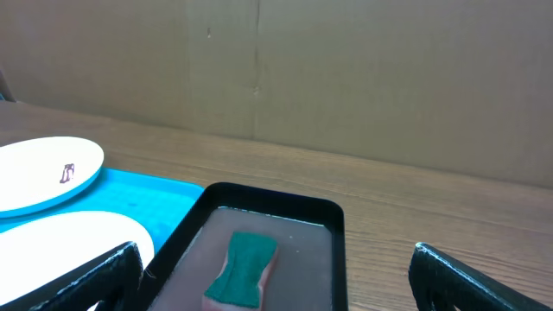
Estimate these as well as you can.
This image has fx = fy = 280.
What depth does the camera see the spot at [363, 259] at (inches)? The camera is 13.6 inches from the spot at [363, 259].
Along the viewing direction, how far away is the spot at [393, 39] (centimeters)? Somewhere near 50.3 centimeters.
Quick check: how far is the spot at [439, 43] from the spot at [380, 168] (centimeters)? Roughly 25.1 centimeters.
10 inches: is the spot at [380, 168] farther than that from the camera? yes
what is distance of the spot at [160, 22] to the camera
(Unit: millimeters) Looks like 579 millimeters.
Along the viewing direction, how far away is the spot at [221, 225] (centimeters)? Estimated at 37.5 centimeters.
